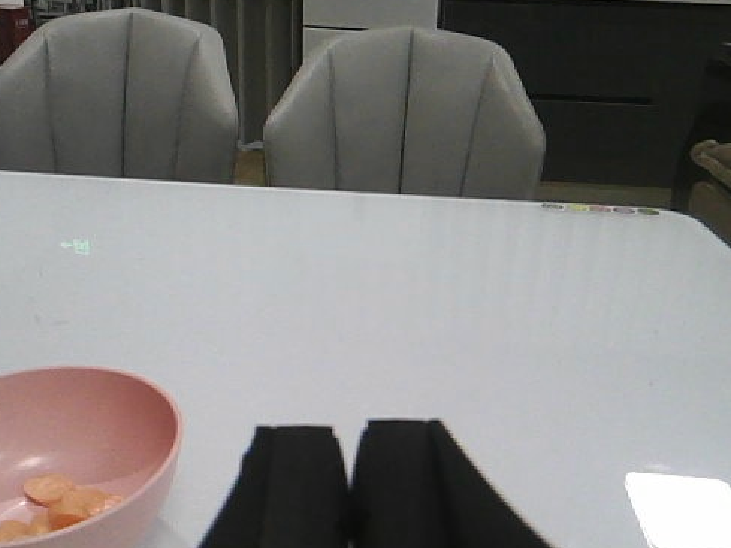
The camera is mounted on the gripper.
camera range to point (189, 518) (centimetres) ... 37
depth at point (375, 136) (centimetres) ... 125
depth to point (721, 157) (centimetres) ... 143
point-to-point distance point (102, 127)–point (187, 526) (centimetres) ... 107
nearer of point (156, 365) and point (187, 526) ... point (187, 526)
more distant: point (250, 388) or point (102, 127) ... point (102, 127)
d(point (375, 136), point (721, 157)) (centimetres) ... 68
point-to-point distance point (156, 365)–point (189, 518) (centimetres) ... 16
